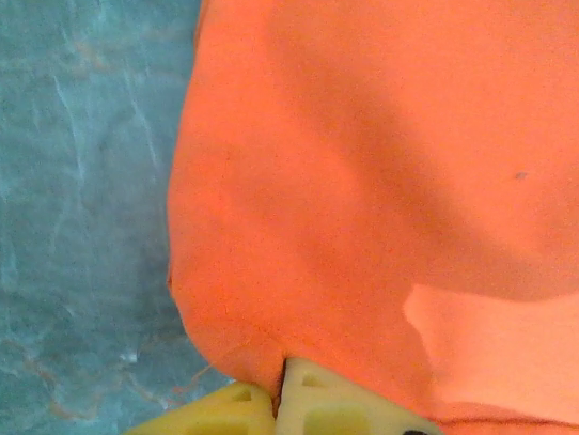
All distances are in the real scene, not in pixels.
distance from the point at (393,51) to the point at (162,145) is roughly 71 millimeters
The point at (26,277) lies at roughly 114 millimeters from the camera.
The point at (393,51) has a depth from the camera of 122 millimeters.
